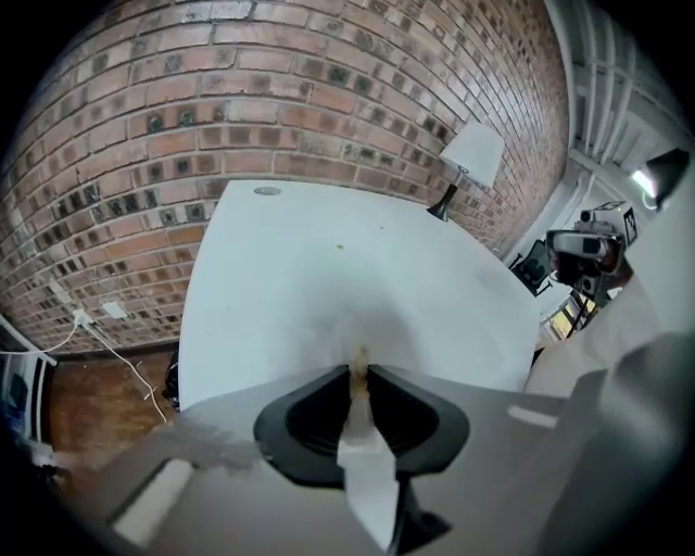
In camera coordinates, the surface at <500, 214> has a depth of 1043 mm.
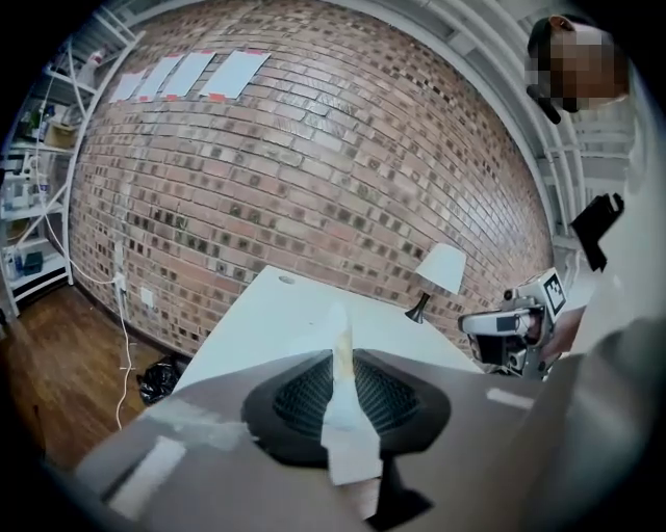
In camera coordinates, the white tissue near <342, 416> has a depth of 168 mm.
